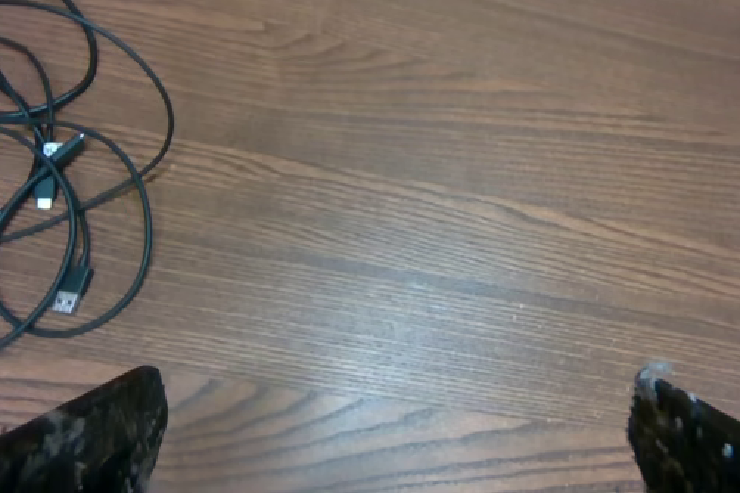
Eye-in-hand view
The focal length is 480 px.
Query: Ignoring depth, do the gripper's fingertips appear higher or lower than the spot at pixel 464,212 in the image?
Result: lower
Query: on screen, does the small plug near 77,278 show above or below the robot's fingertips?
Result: above
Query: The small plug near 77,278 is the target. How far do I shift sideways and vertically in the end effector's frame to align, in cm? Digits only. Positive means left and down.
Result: (20.6, 8.7)
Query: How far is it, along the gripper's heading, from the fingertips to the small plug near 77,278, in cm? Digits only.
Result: 18.3
